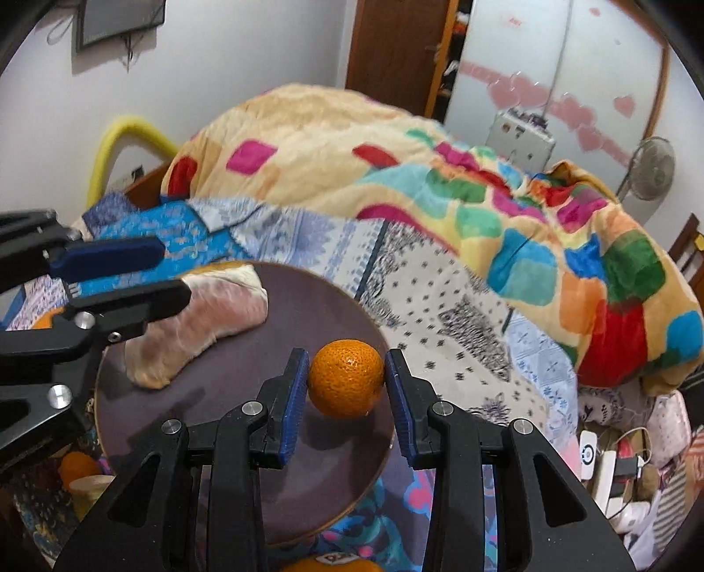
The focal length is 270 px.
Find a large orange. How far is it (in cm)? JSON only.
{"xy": [346, 378], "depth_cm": 10.5}
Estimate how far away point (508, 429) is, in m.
0.062
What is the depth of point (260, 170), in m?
0.415
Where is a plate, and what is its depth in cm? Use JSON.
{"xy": [338, 459], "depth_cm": 12.5}
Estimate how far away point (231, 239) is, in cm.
35.9
